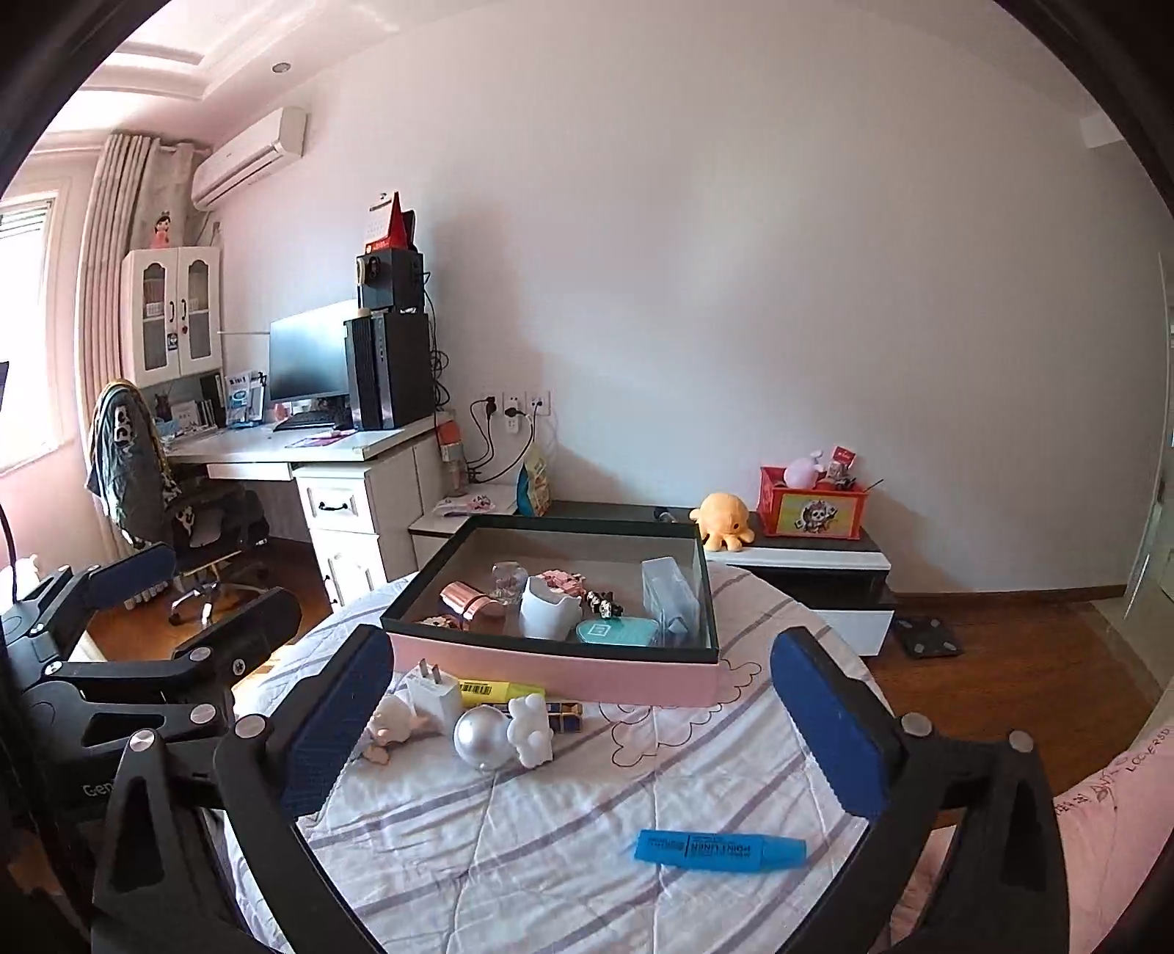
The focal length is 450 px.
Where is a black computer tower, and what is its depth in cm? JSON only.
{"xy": [393, 368], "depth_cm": 127.5}
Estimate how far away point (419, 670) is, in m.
0.310
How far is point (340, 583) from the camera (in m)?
1.317
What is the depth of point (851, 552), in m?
1.184
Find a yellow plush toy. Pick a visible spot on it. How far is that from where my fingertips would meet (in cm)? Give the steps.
Where the fingertips would meet: pixel (582, 627), depth ~ 12.9 cm
Yellow plush toy: pixel (723, 519), depth ~ 124.3 cm
Forward = object depth - fingertip depth = 124.3 - 12.9 = 111.4 cm
Right of the fingertips ~ 41.1 cm
Down from the fingertips ~ 1.2 cm
Straight-line distance = sqrt(forward**2 + right**2 + down**2) = sqrt(111.4**2 + 41.1**2 + 1.2**2) = 118.7 cm
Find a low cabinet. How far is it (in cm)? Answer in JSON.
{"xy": [815, 558], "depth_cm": 116.7}
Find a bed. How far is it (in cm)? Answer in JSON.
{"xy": [514, 845], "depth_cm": 21.6}
